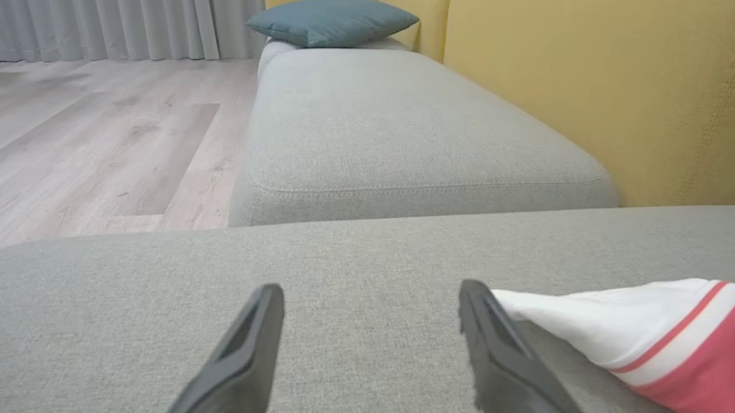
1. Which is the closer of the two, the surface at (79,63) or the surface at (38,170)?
The surface at (38,170)
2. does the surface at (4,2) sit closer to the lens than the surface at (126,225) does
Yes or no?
No
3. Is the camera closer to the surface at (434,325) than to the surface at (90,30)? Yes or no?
Yes
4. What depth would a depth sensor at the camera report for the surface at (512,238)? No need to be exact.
39 cm
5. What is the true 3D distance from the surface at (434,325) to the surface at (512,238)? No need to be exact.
15 cm
